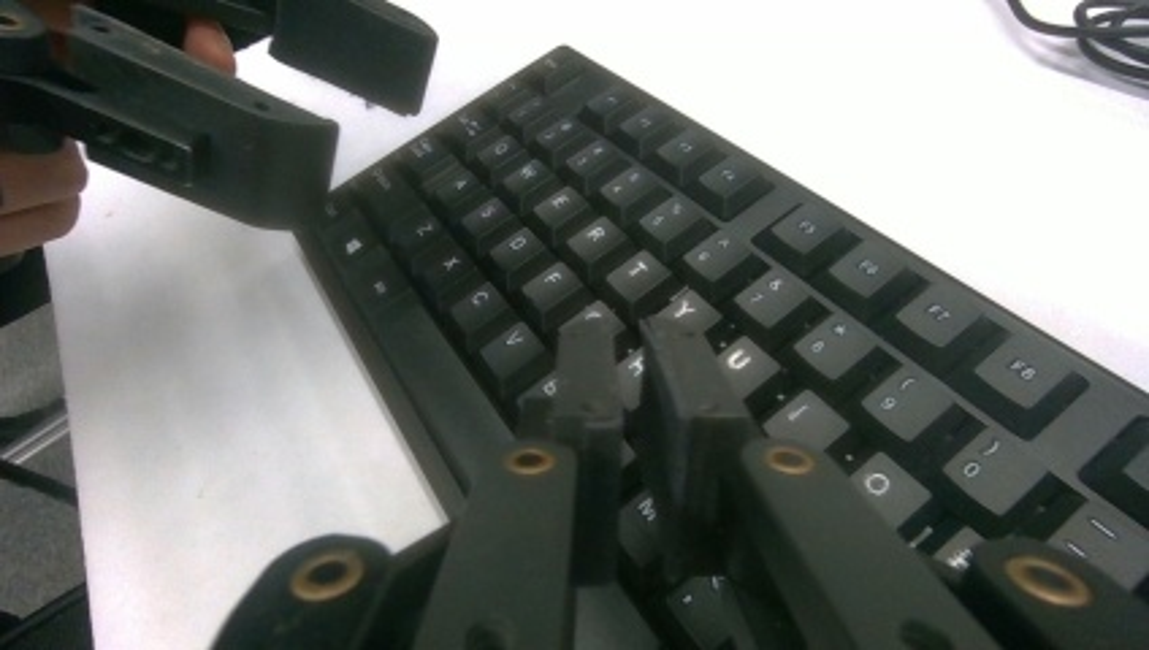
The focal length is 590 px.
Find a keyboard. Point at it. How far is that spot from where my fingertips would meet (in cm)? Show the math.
Where the fingertips would meet: at (619, 370), depth ≈ 11.2 cm
Keyboard: at (567, 209), depth ≈ 17.6 cm
Forward = object depth - fingertip depth = 17.6 - 11.2 = 6.4 cm
Right of the fingertips ≈ -1.0 cm
Down from the fingertips ≈ -4.3 cm
Distance = sqrt(forward^2 + right^2 + down^2) = sqrt(6.4^2 + (-1.0)^2 + (-4.3)^2) = 7.8 cm
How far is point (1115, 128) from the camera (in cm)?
17.8
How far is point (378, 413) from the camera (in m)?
0.175
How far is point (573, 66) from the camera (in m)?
0.222
